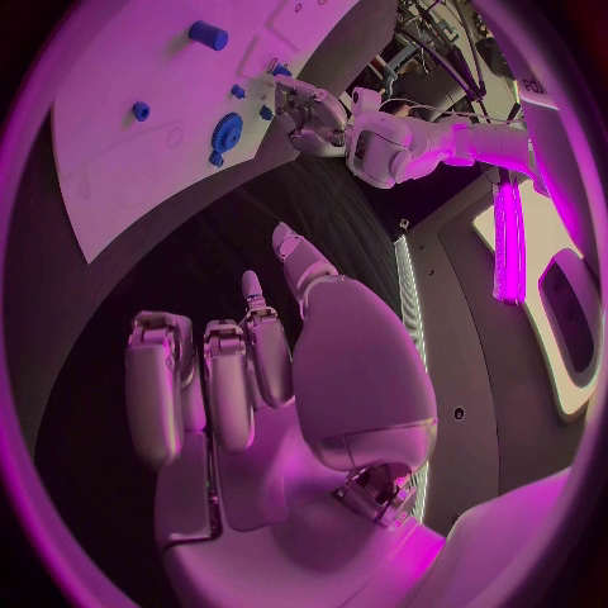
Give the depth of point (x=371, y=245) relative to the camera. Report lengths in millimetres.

I'd say 1840 millimetres.

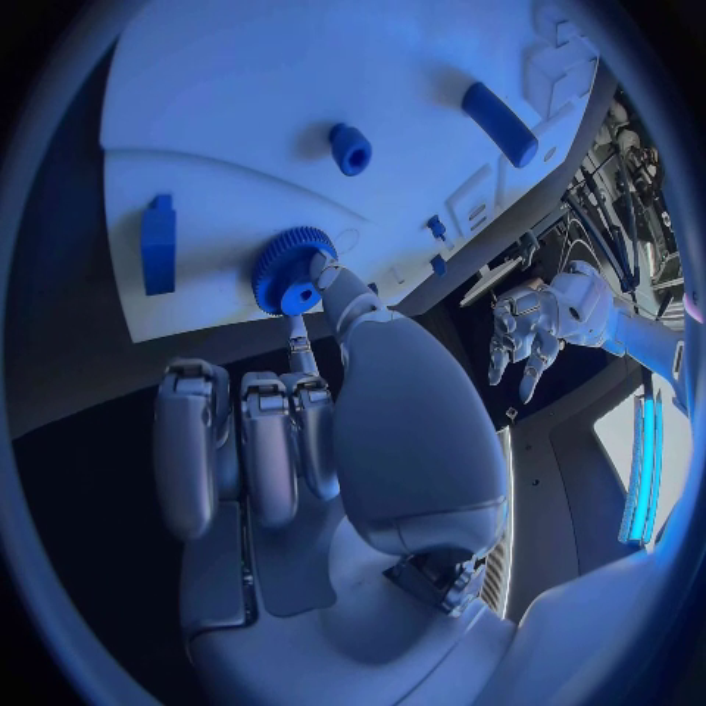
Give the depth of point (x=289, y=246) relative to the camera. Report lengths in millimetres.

I'd say 100 millimetres.

